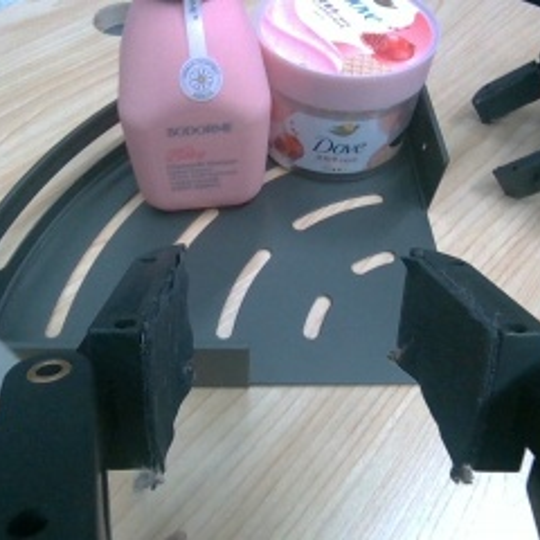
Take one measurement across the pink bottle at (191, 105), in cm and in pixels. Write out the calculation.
Physical size: about 6.6 cm
Edge pixels: (120, 105), (268, 105)
Apparent size = 268 - 120 = 148 px
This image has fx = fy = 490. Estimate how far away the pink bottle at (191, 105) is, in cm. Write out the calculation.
Depth = focal length * physical size / apparent size = 490 * 6.6 / 148 = 21.9 cm
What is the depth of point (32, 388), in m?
0.068
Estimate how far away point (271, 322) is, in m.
0.235
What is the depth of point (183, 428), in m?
0.207
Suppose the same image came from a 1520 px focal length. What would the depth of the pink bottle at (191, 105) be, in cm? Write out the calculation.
Depth = focal length * physical size / apparent size = 1520 * 6.6 / 148 = 67.8 cm
